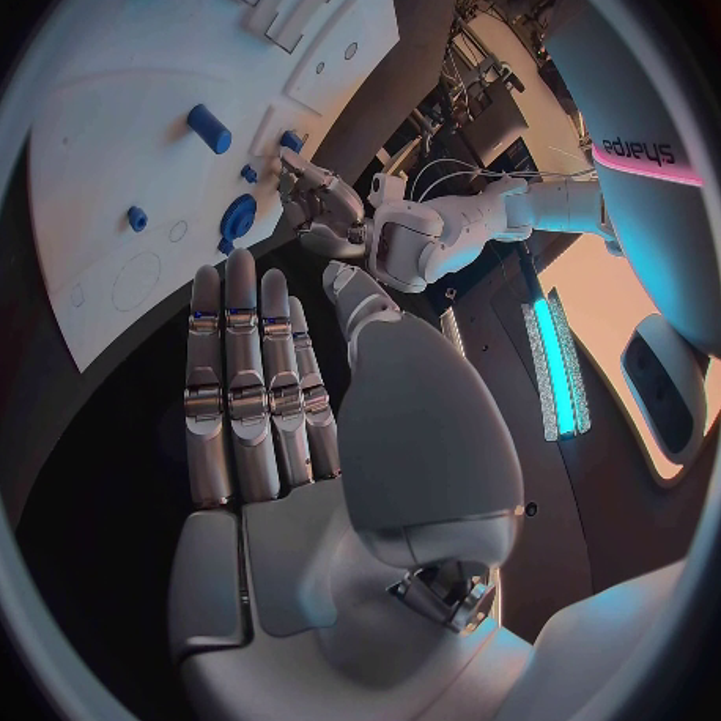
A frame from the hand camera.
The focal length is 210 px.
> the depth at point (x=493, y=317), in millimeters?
I'd say 2045 mm.
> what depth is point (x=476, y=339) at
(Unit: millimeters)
Close to 2141 mm.
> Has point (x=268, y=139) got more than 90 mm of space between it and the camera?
yes
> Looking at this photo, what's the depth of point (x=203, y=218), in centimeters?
Approximately 18.6 cm.
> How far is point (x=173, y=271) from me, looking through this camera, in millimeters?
193 mm or so.
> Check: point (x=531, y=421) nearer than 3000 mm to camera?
yes
